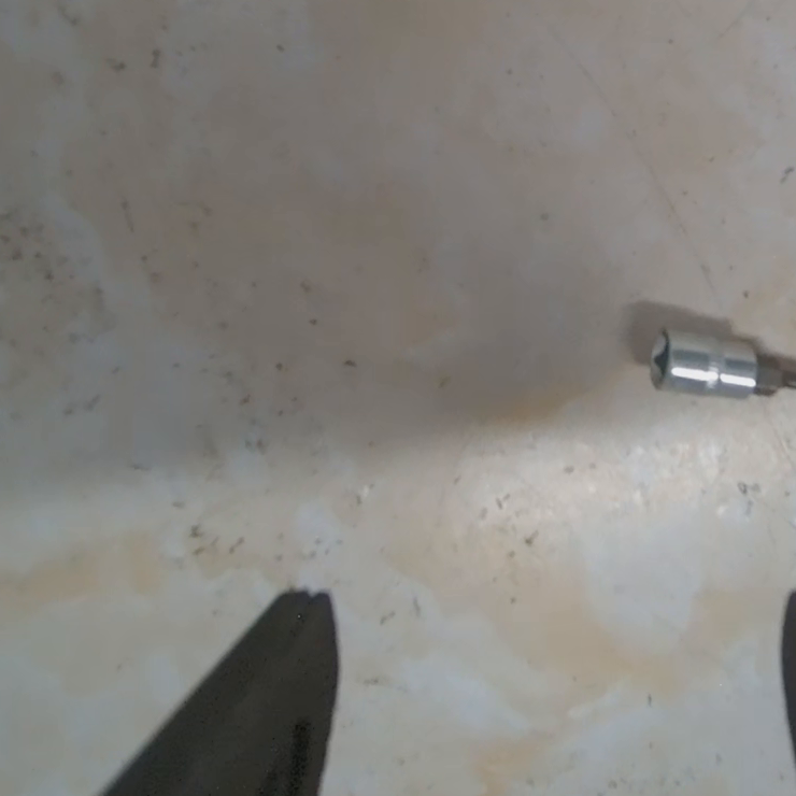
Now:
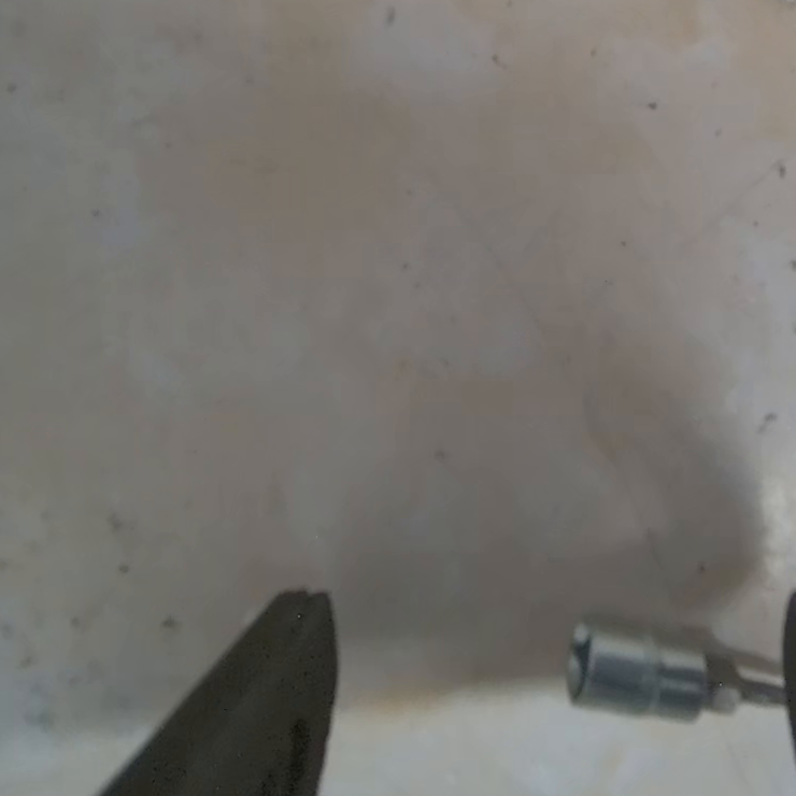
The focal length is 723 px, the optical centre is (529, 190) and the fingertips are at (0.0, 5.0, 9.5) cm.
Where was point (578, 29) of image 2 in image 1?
out of view
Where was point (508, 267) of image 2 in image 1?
[585, 66]
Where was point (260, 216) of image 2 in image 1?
[400, 41]
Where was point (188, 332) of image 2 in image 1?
[352, 135]
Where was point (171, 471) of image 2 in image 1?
[344, 244]
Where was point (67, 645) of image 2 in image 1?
[274, 385]
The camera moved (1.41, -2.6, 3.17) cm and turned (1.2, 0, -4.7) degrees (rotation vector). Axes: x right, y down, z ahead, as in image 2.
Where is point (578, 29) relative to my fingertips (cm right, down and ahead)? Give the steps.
Same point in image 1: out of view, so can't triangulate
Estimated depth ≈ 9.2 cm
Right of the camera = (x - centre x) × depth / focal length = (578 - 529) × 9.2 / 723 = 0.6 cm
Down from the camera = (y - centre y) × depth / focal length = (29 - 190) × 9.2 / 723 = -2.0 cm
Offset = (right, down, depth) - fingertips = (0.6, -2.0, 9.2) - (0.0, 5.0, 9.5) = (0.6, -7.0, -0.3) cm
Between the fingers? no
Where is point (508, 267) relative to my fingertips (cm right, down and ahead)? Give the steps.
Same point in image 1: (585, 66)
Lens distortion: small, but non-square pixels can throw off triangulation
Estimated depth ≈ 9.5 cm
Right of the camera = (x - centre x) × depth / focal length = (508 - 529) × 9.5 / 723 = -0.3 cm
Down from the camera = (y - centre y) × depth / focal length = (267 - 190) × 9.5 / 723 = 1.0 cm
Offset = (right, down, depth) - fingertips = (-0.3, 1.0, 9.5) - (0.0, 5.0, 9.5) = (-0.3, -4.0, 0.0) cm
Between the fingers? no
